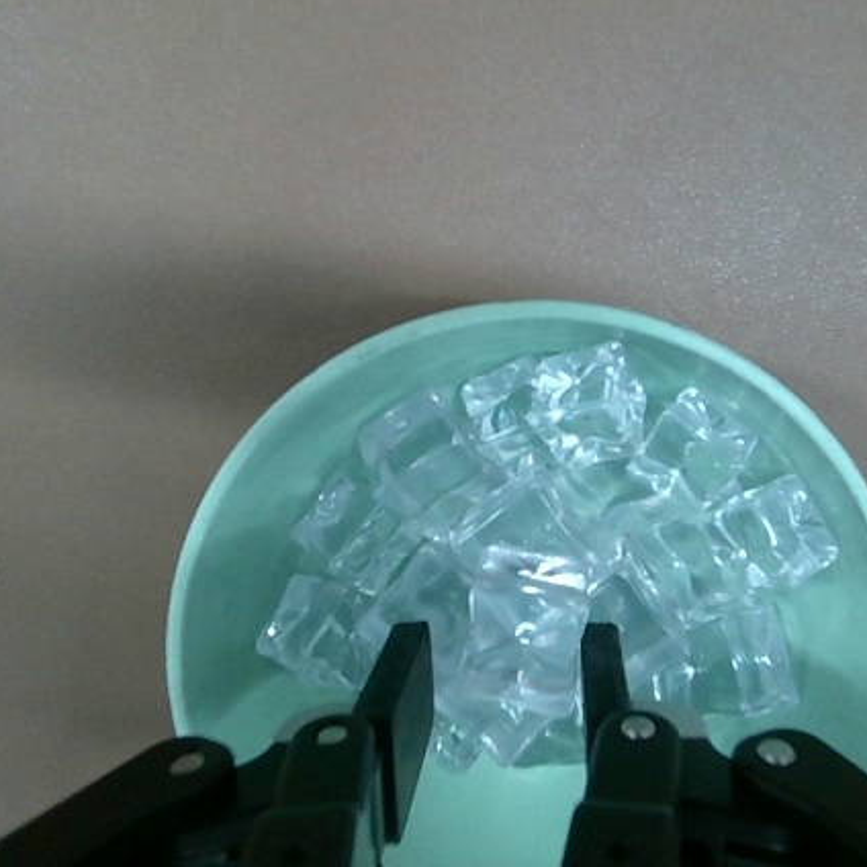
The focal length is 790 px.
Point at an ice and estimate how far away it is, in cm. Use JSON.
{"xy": [773, 520], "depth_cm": 15.7}
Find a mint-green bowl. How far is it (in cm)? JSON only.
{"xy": [845, 620], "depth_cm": 15.2}
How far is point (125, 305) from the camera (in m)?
0.184
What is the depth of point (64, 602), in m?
0.193
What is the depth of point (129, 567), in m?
0.192
